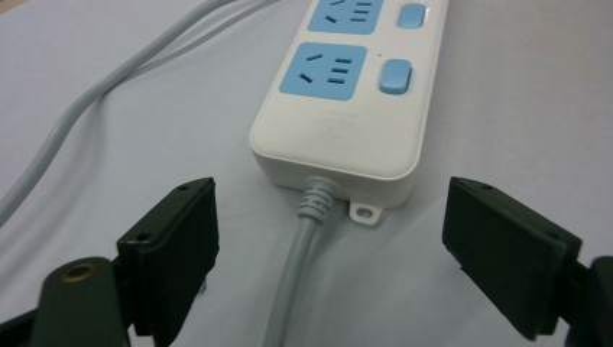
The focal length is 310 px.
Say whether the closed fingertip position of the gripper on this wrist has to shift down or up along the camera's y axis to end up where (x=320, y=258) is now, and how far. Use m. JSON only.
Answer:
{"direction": "down", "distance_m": 0.029}

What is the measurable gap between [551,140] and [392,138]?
81 millimetres

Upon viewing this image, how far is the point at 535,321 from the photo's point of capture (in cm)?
6.6

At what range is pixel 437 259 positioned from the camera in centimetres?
12.7

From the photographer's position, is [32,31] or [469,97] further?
[32,31]

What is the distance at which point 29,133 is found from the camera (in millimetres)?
205

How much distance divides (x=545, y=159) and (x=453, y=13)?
0.347 feet

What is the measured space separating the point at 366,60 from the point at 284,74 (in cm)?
3.9

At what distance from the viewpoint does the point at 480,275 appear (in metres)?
0.081

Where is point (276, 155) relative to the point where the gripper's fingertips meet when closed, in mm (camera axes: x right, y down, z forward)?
(-22, -15, 13)

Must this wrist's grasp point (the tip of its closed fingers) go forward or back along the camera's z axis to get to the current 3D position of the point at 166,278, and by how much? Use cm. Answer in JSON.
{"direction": "back", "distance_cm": 4.7}

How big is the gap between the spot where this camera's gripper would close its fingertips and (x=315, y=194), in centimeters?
1.2

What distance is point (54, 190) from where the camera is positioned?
0.177 meters

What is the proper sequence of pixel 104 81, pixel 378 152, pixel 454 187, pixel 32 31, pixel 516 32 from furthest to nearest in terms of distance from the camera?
pixel 32 31 > pixel 104 81 > pixel 516 32 > pixel 378 152 > pixel 454 187

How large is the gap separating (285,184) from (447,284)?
79 millimetres

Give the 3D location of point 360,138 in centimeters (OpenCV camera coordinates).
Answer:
(2.1, -1.4, 12.4)

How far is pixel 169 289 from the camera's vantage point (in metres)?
0.067

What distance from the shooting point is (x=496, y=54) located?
16.9cm

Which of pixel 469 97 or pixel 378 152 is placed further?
pixel 469 97

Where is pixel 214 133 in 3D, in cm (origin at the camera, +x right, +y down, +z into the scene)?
(-5.2, -2.3, 17.7)

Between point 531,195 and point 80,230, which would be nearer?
point 531,195

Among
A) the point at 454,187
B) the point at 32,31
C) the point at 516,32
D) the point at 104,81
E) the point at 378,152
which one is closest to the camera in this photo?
the point at 454,187

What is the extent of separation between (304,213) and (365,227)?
0.104ft

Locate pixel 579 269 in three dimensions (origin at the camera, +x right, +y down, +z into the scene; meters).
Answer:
(0.055, 0.019, 0.062)

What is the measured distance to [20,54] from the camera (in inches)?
10.09

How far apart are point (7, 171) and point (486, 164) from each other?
270 mm

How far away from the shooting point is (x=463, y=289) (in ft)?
0.395
